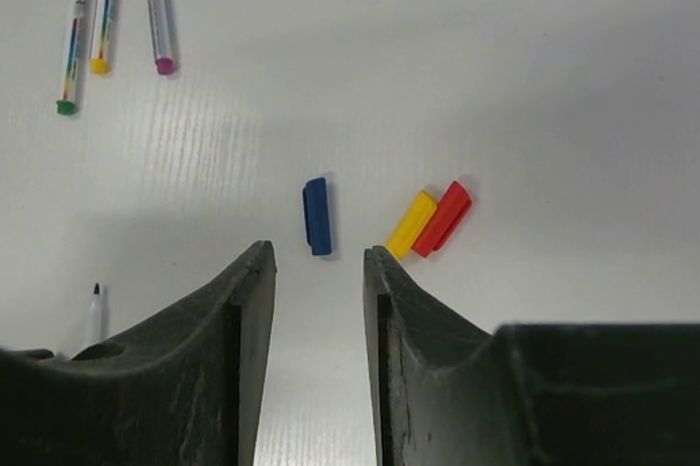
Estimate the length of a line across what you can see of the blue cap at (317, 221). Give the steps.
True span ≈ 4.2 cm
Edges: (314, 179), (321, 255)
Span in the image = √((321 - 314)² + (255 - 179)²) = 76 px
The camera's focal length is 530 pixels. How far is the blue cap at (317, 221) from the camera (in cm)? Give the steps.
Distance = focal length × true span / span in the image = 530 × 4.2 / 76 = 29.3 cm
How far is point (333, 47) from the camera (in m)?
0.311
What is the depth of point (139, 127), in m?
0.332
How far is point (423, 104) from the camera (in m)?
0.293
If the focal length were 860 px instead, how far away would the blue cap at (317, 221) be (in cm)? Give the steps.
Distance = focal length × true span / span in the image = 860 × 4.2 / 76 = 47.5 cm
